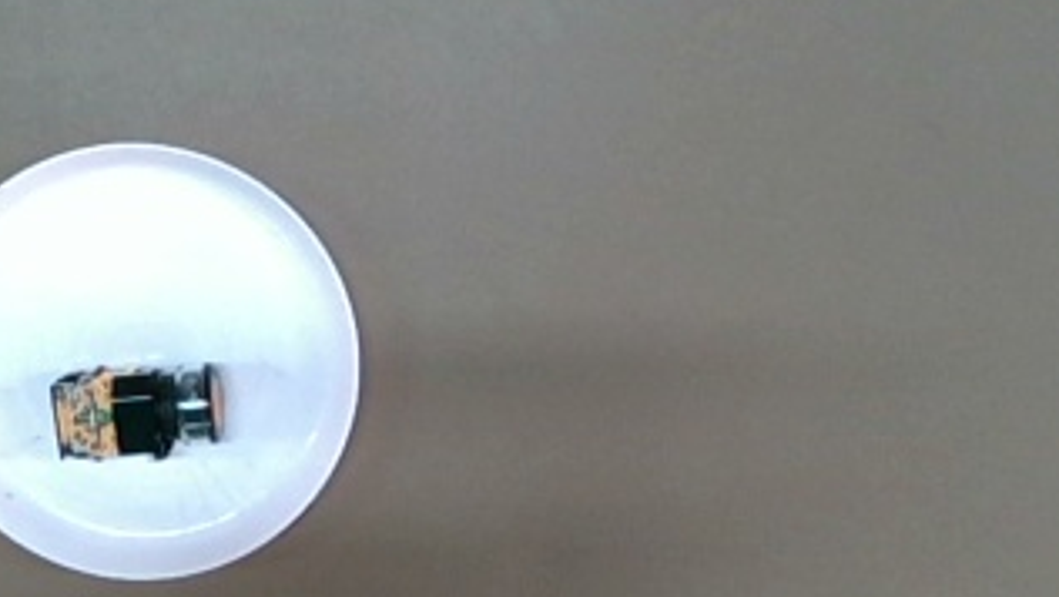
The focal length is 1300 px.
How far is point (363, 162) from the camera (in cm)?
55.0
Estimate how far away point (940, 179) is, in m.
0.559
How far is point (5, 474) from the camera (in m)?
0.562
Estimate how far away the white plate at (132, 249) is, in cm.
55.2
